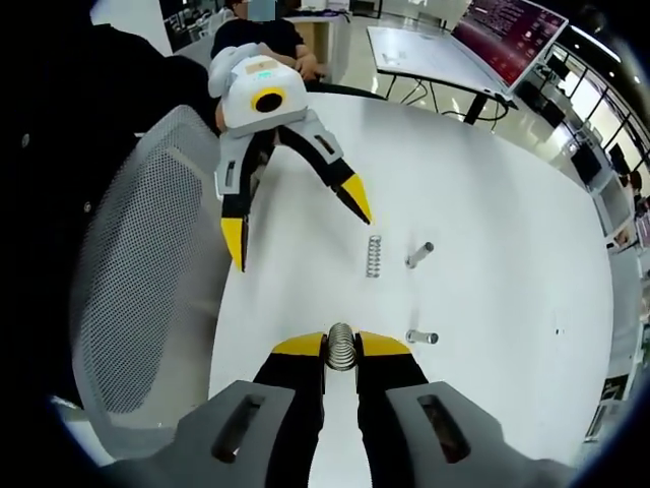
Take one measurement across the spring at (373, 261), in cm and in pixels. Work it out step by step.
Physical size ≈ 5.4 cm
Opposite edges: (373, 235), (373, 277)
Apparent size = 277 − 235 = 42 px
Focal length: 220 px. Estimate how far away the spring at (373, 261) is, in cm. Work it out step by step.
Distance from the camera = focal length × physical size ÷ apparent size = 220 × 5.4 ÷ 42 = 28.3 cm
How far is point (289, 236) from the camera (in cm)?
27.6
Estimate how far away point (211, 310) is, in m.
0.268
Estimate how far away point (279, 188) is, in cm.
30.6
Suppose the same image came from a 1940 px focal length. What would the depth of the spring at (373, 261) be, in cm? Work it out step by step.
Distance from the camera = focal length × physical size ÷ apparent size = 1940 × 5.4 ÷ 42 = 249.4 cm
